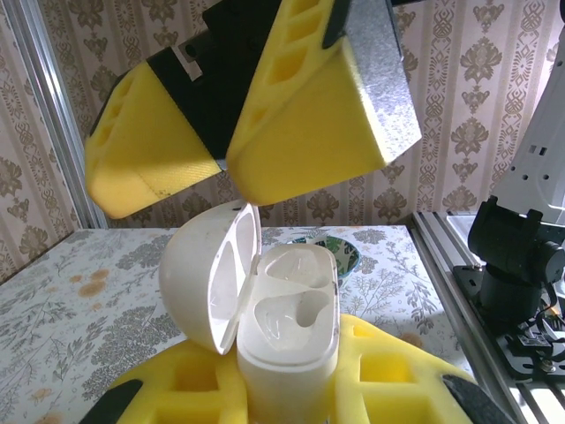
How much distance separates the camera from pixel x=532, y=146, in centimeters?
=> Pixel x=532, y=146 sits about 35.3 cm away.
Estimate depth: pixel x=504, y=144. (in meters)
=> I'd say 0.652 m.
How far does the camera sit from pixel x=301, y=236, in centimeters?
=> The depth is 66.1 cm.
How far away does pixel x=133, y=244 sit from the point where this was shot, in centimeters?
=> I'd say 68.2 cm.
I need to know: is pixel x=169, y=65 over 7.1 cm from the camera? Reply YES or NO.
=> YES.
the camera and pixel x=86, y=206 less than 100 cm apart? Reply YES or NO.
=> YES.
